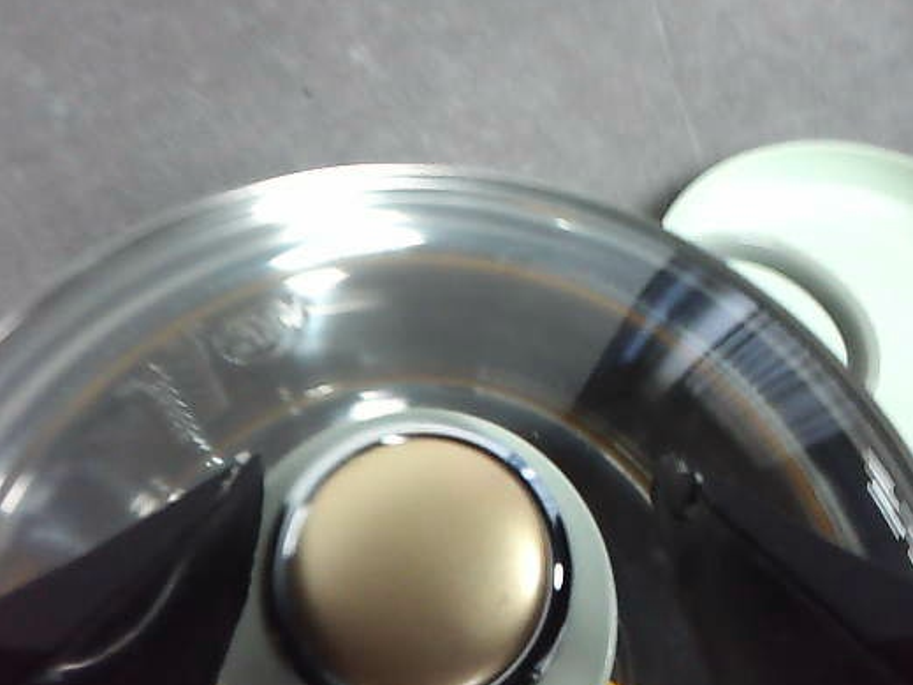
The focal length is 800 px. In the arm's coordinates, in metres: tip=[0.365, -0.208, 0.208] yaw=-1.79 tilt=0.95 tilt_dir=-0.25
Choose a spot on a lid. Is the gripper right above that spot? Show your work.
Lid: at (336, 321)
Where the gripper would land: (461, 479)
Error right in the image ~ -0.033 m
Error up in the image ~ 0.076 m
Image right, in the arm's axes = (cos(yaw), sin(yaw)) = (cos(-1.79), sin(-1.79)) = (-0.217, -0.976)
Image up, in the arm's axes = (-sin(yaw), cos(yaw)) = (0.976, -0.217)
Move = error right * image right + error up * image up = -0.033 * (-0.217, -0.976) + 0.076 * (0.976, -0.217) = (0.081, 0.016) m
New position = tip + move = (0.365, -0.208) + (0.081, 0.016) = (0.446, -0.192) m
Length of the move = sqrt(0.081**2 + 0.016**2) = 0.083 m
Lined up (within 0.02 m)? 0.083 >= 0.02, so no
